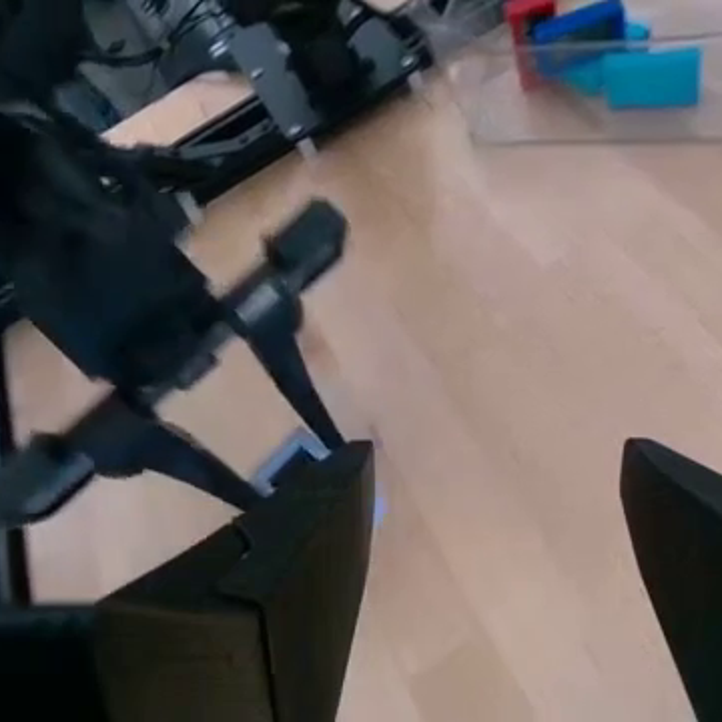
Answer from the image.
**Looking at this shot, are the fingertips on the right side of the teal block at (650,79)?
(1) Yes (2) No**
2

**Which vertical image direction gets the gripper out of the way of the teal block at (650,79)?
(1) up (2) down**
2

